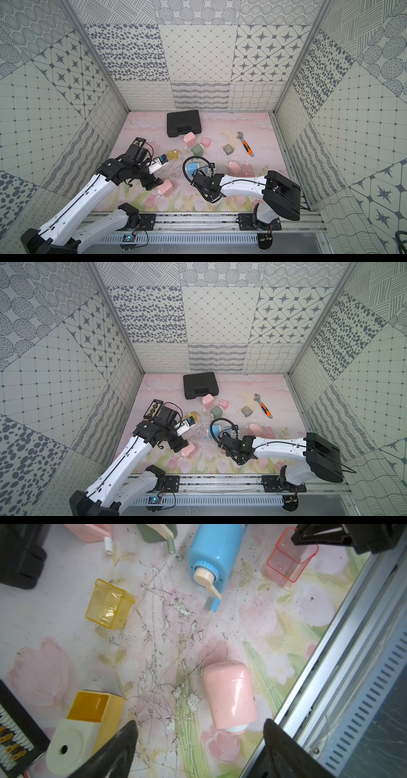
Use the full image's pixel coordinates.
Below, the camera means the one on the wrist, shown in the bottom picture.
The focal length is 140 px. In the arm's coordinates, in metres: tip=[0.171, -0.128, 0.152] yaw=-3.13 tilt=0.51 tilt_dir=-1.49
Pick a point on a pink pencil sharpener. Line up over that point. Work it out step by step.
Pink pencil sharpener: pixel (229, 693)
Where the gripper would land: (204, 682)
Gap right in the image ≈ 0.028 m
Gap up in the image ≈ 0.005 m, ignoring height (the point only appears below the landing spot because of the viewpoint)
Image right, in the arm's axes = (cos(yaw), sin(yaw)) = (cos(-3.13), sin(-3.13)) = (-1.000, -0.012)
Image up, in the arm's axes = (-sin(yaw), cos(yaw)) = (0.012, -1.000)
Move = gap right × image right + gap up × image up = 0.028 × (-1.000, -0.012) + 0.005 × (0.012, -1.000) = (-0.028, -0.005) m
Goal = tip + move = (0.171, -0.128) + (-0.028, -0.005) = (0.143, -0.133) m
Distance to move = √((-0.028)² + (-0.005)²) = 0.028 m
Lined up before moving (within 0.02 m)? 0.028 ≥ 0.02, so no
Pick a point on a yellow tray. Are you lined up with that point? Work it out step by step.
Yellow tray: pixel (109, 605)
Where the gripper would land: (204, 682)
Gap right in the image ≈ -0.161 m
Gap up in the image ≈ 0.124 m
Image right, in the arm's axes = (cos(yaw), sin(yaw)) = (cos(-3.13), sin(-3.13)) = (-1.000, -0.012)
Image up, in the arm's axes = (-sin(yaw), cos(yaw)) = (0.012, -1.000)
Move = gap right × image right + gap up × image up = -0.161 × (-1.000, -0.012) + 0.124 × (0.012, -1.000) = (0.162, -0.122) m
Goal = tip + move = (0.171, -0.128) + (0.162, -0.122) = (0.333, -0.250) m
Distance to move = √(0.162² + (-0.122)²) = 0.203 m
Lined up (within 0.02 m)? 0.203 ≥ 0.02, so no
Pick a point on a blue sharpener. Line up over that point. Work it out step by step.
Blue sharpener: pixel (216, 552)
Where the gripper would land: (204, 682)
Gap right in the image ≈ 0.016 m
Gap up in the image ≈ 0.148 m
Image right, in the arm's axes = (cos(yaw), sin(yaw)) = (cos(-3.13), sin(-3.13)) = (-1.000, -0.012)
Image up, in the arm's axes = (-sin(yaw), cos(yaw)) = (0.012, -1.000)
Move = gap right × image right + gap up × image up = 0.016 × (-1.000, -0.012) + 0.148 × (0.012, -1.000) = (-0.014, -0.148) m
Goal = tip + move = (0.171, -0.128) + (-0.014, -0.148) = (0.157, -0.276) m
Distance to move = √((-0.014)² + (-0.148)²) = 0.149 m
Lined up before moving (within 0.02 m)? 0.149 ≥ 0.02, so no
